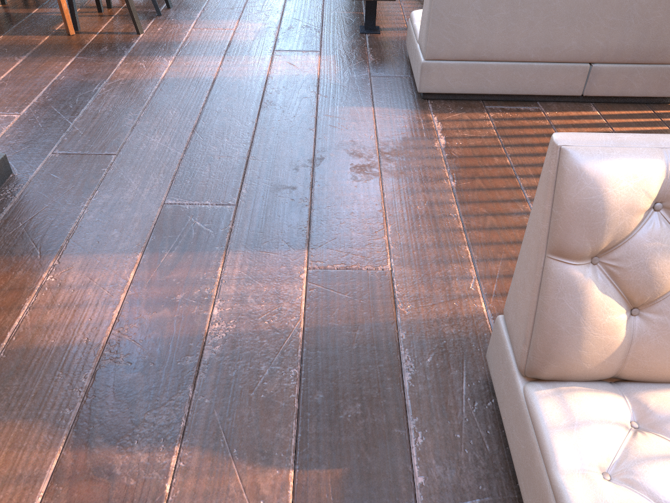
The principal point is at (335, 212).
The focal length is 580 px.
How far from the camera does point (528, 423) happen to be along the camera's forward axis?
1421mm

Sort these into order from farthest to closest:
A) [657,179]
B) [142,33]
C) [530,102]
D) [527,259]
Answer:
1. [142,33]
2. [530,102]
3. [527,259]
4. [657,179]

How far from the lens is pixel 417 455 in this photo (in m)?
1.60

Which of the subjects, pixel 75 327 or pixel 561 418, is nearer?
pixel 561 418

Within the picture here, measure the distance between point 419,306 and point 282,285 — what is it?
50 cm

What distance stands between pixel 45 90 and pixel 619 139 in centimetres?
320

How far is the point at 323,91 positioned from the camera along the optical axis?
3.46m

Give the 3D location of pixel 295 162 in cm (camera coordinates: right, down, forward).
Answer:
(-19, -24, 281)

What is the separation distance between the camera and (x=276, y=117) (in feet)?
10.4

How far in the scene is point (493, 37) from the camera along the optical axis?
124 inches

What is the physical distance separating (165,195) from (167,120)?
718mm

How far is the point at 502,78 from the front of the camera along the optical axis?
3286mm

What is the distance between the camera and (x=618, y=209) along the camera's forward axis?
125 cm

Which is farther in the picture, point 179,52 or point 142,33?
point 142,33

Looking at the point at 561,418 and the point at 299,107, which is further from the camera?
the point at 299,107

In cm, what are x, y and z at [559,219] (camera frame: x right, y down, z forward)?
(50, 2, 130)

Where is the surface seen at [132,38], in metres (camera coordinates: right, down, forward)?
(-1.43, -1.22, 4.09)

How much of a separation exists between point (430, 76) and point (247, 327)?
76.5 inches

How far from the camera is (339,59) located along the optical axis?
12.6ft

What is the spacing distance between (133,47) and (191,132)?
1329mm

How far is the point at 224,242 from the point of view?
7.60 ft

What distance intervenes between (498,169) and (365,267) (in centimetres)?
98

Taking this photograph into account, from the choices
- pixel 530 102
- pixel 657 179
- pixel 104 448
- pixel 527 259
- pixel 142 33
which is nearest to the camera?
pixel 657 179
